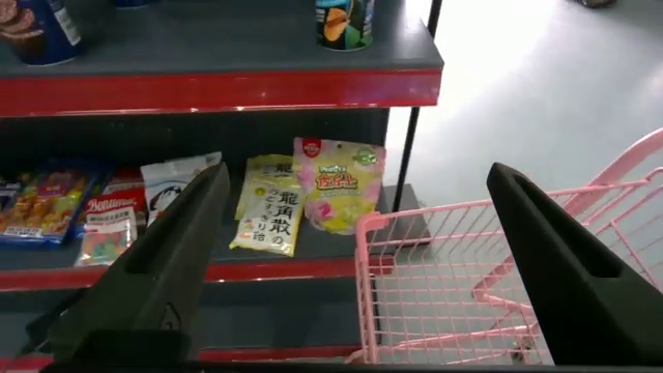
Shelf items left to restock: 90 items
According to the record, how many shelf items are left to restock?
90 items.
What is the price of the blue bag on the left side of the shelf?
The price of the blue bag cannot be determined from this photo.
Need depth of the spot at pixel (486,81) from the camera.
That's 200.7 cm.
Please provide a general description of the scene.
A dark shelving unit with red front edges holds several colourful packaged goods, with cans partly visible on the upper shelf. A pink wire basket stands to the right on a pale floor. Two dark gripper fingers extend into the view from the lower part of the image.
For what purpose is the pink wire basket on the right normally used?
Holding and carrying shopping items.
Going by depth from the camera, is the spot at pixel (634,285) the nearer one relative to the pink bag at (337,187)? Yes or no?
Yes.
